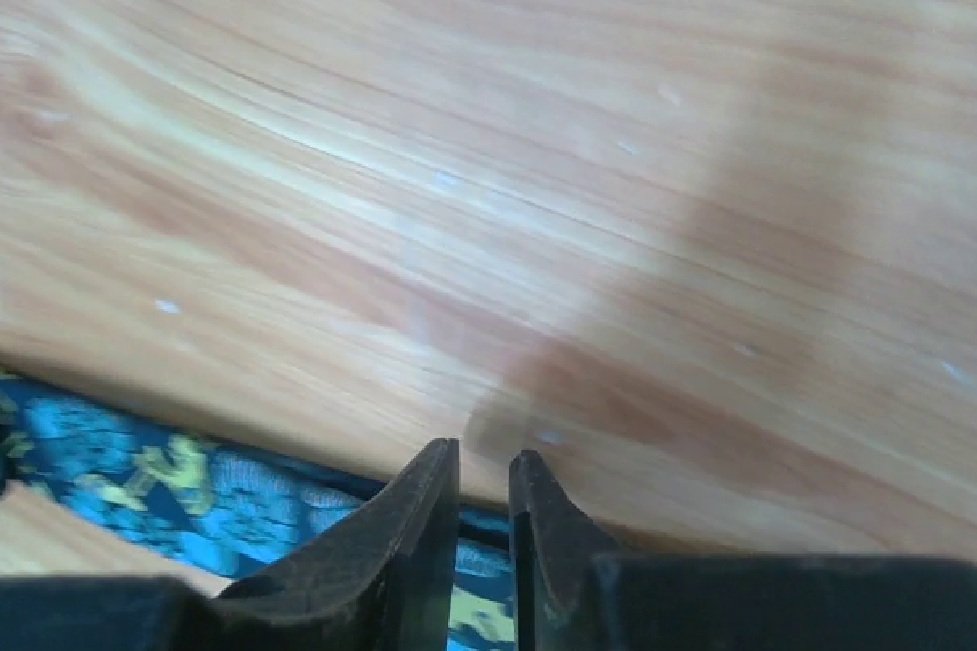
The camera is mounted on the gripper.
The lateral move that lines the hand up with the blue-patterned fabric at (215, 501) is 73 mm left.
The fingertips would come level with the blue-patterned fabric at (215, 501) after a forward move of 10 mm.
